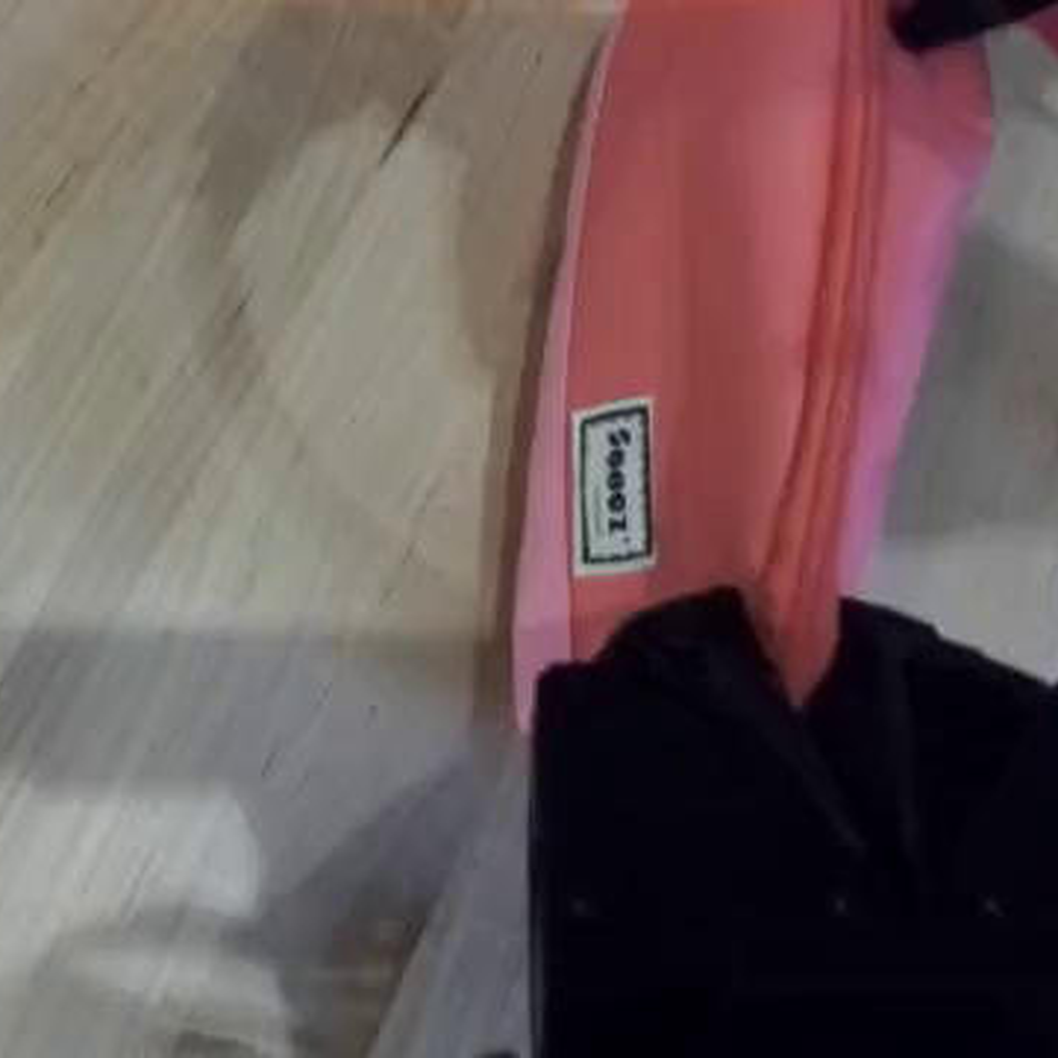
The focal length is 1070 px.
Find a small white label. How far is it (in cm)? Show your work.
Position in the image: (615, 539)
Edges: (614, 404), (614, 571)
Size in pixels = 571 − 404 = 167 px
Physical size ≈ 3.4 cm
Depth = focal length × physical size ÷ size in pixels = 1070 × 3.4 ÷ 167 = 21.8 cm
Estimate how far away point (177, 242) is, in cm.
25.7
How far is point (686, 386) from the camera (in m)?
0.206
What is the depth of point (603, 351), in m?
0.221
